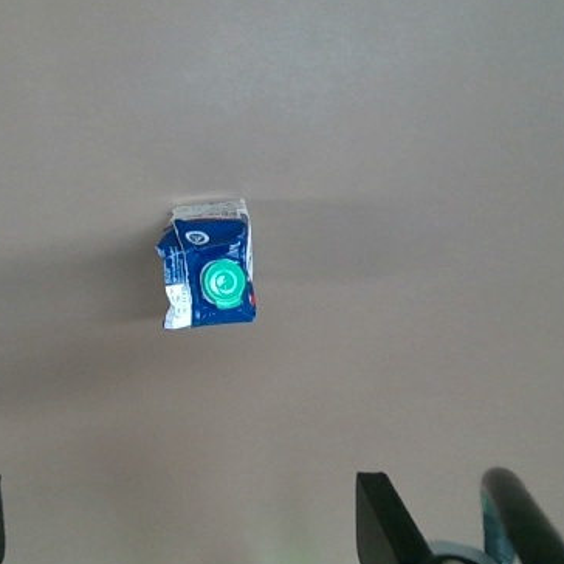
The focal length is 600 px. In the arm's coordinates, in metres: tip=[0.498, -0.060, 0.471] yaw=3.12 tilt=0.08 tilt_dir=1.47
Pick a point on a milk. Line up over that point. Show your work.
Milk: pixel (211, 285)
Spot straight below the gripper: (202, 276)
Error right in the image: about 0.006 m
Error up in the image: about -0.007 m
Image right, in the arm's axes = (cos(yaw), sin(yaw)) = (cos(3.12), sin(3.12)) = (-1.000, 0.022)
Image up, in the arm's axes = (-sin(yaw), cos(yaw)) = (-0.022, -1.000)
Move = error right * image right + error up * image up = 0.006 * (-1.000, 0.022) + (-0.007) * (-0.022, -1.000) = (-0.006, 0.007) m
New position = tip + move = (0.498, -0.060) + (-0.006, 0.007) = (0.492, -0.053) m
Length of the move = sqrt((-0.006)^2 + 0.007^2) = 0.009 m
Lined up already (within 0.02 m)? 0.009 < 0.02, so yes
